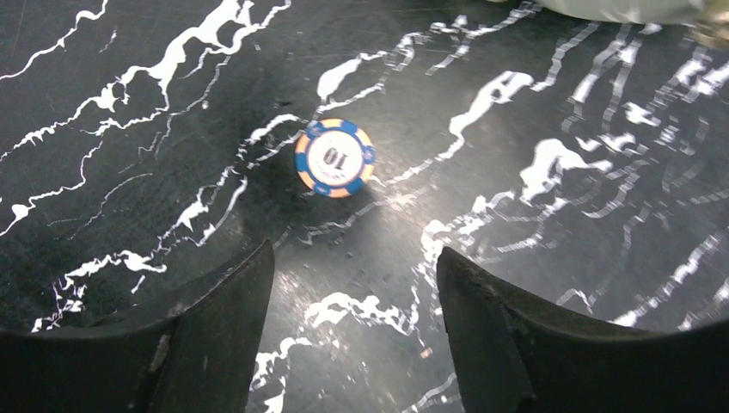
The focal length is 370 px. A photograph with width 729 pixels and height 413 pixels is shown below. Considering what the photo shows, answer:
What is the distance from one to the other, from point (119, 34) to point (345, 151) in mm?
117

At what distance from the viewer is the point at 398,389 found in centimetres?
23.0

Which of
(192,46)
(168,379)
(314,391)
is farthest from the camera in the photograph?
(314,391)

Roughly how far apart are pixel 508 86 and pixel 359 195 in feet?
0.329

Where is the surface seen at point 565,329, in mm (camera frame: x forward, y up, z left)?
(69, -22, -39)

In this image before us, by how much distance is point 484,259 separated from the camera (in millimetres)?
220

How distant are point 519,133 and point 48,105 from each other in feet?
0.781

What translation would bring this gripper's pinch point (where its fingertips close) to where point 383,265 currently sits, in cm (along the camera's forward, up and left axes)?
(6.2, -1.4, -1.7)

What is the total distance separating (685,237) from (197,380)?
0.295 m

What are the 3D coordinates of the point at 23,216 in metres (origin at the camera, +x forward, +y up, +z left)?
(0.179, -0.003, 0.163)

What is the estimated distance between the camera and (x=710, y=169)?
23.1 cm

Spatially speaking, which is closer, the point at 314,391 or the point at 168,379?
the point at 168,379

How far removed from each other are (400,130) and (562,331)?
147 millimetres

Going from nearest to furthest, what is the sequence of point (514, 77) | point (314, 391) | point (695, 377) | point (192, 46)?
point (695, 377) < point (192, 46) < point (514, 77) < point (314, 391)

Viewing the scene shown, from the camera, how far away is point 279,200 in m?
0.196

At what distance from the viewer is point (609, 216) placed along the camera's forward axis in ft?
0.745

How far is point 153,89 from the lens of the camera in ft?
0.578

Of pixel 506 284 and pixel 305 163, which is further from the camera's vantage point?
pixel 305 163

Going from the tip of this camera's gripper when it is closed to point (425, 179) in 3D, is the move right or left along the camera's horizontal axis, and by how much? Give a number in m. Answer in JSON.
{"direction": "right", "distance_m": 0.040}

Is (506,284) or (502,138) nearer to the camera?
(506,284)

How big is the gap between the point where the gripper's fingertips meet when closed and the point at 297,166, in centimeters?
6.4

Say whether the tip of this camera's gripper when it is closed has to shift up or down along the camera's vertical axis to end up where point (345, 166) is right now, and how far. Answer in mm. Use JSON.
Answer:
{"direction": "up", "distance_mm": 40}

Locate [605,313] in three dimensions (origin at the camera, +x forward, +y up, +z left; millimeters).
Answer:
(241, -68, -163)

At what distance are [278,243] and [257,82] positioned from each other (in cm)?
8.3

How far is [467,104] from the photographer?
0.656ft

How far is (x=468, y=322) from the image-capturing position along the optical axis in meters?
0.109

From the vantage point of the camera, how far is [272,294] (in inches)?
8.09
